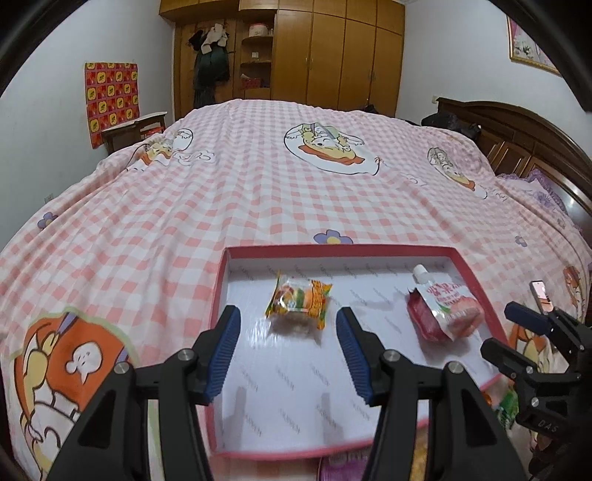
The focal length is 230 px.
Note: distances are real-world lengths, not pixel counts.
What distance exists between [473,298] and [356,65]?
2.937 metres

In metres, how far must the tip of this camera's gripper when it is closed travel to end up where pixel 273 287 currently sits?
0.081

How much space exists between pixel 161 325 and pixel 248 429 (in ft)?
0.338

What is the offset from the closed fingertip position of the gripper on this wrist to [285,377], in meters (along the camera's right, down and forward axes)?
(0.000, 0.058, 0.022)

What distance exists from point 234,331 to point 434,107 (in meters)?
2.595

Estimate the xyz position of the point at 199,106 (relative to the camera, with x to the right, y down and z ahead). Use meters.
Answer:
(-1.204, -2.040, 2.520)

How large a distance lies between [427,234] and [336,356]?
0.274 meters

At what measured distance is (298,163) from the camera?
0.486m

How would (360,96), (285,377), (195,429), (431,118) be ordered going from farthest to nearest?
1. (360,96)
2. (431,118)
3. (285,377)
4. (195,429)

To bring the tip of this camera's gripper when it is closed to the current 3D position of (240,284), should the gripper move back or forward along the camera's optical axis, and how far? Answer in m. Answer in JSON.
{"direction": "forward", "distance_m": 0.078}

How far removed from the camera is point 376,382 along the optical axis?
6.6 cm

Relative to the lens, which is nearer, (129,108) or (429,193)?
(429,193)

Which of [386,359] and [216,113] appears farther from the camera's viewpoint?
[216,113]

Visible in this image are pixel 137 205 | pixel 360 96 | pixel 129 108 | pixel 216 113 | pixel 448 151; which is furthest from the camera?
pixel 360 96

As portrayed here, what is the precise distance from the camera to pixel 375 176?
49.7 cm

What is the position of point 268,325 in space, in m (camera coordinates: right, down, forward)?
(-0.015, 0.060, 0.183)

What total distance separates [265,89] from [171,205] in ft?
8.885

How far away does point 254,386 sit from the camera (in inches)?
5.70

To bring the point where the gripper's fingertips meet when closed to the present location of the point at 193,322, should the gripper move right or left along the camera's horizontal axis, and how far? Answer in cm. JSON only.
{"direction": "left", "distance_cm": 7.8}

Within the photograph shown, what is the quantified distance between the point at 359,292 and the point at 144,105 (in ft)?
9.351

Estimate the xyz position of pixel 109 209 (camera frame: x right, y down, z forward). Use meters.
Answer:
(-0.300, -0.074, 0.295)

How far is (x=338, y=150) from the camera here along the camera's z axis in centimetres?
59.2

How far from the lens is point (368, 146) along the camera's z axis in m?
0.645

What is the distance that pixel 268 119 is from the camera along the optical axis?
673 mm

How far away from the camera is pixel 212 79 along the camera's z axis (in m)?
2.250

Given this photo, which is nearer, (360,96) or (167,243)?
(167,243)

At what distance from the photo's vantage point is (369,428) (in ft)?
0.406
